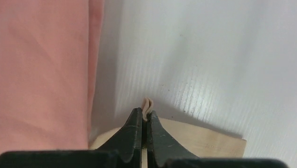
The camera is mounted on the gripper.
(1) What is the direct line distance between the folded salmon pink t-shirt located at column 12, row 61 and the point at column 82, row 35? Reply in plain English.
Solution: Looks like 50 mm.
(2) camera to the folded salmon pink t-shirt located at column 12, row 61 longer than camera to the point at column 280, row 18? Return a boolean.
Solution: false
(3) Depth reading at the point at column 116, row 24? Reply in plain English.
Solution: The point at column 116, row 24 sits about 187 mm away.
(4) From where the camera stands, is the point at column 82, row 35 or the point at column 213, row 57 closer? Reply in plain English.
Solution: The point at column 82, row 35 is nearer the lens.
